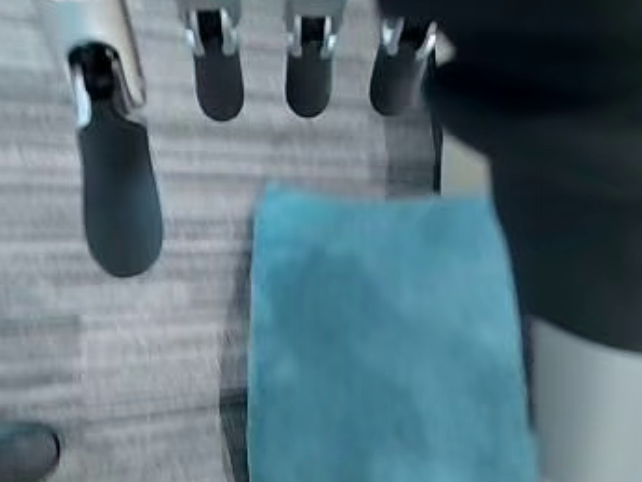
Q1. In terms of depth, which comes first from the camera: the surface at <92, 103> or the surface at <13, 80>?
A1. the surface at <92, 103>

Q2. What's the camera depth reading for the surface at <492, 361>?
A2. 0.39 m

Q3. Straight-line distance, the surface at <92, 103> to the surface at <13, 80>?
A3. 0.53 m

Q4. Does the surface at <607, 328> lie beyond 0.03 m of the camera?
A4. yep

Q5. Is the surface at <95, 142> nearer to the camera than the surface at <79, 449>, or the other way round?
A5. the surface at <95, 142>

